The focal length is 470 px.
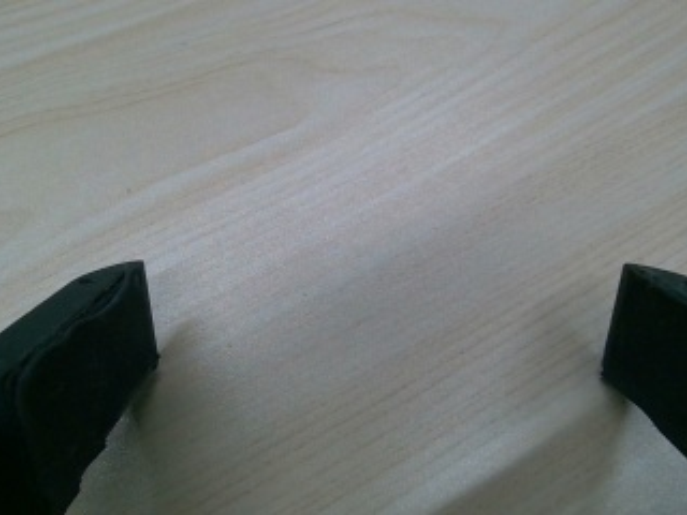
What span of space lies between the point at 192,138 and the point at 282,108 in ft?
0.085

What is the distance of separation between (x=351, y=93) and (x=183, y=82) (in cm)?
4.8

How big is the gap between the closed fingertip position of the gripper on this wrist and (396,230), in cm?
1.5

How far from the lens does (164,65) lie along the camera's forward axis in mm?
136

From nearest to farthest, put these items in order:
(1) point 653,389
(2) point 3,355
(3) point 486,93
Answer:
(2) point 3,355
(1) point 653,389
(3) point 486,93

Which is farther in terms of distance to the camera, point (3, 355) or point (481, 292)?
point (481, 292)

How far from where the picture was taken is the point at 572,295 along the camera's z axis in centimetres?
10.8

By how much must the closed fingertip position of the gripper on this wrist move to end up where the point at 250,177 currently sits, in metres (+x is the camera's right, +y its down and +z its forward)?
(-0.032, -0.028, 0.006)

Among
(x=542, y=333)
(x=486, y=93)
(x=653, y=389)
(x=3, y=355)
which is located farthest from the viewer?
(x=486, y=93)

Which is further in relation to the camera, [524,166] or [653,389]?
[524,166]

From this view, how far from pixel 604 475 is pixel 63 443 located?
0.318 feet

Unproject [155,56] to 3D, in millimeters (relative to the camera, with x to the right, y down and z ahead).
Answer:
(-56, -60, 137)

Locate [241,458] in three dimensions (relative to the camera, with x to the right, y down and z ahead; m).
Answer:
(-0.020, 0.040, 0.093)

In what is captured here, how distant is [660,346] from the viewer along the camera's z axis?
0.076m

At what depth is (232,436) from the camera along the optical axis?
0.310ft

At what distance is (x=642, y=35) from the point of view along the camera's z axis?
0.143 m

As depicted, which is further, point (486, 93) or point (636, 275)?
point (486, 93)

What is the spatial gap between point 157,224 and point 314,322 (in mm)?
46

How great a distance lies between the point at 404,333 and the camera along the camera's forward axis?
10.4 centimetres

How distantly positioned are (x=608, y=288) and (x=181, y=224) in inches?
4.06

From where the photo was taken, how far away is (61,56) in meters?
0.137

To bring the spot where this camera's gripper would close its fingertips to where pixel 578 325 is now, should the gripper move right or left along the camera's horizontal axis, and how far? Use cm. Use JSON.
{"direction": "right", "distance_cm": 4.5}

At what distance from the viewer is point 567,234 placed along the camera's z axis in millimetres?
114

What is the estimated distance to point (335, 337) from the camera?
103mm

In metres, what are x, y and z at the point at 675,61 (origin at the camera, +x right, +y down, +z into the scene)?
(0.098, -0.058, 0.138)

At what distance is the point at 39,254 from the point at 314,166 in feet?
0.230

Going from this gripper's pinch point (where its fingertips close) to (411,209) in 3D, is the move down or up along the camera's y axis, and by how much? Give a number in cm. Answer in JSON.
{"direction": "up", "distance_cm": 2.0}
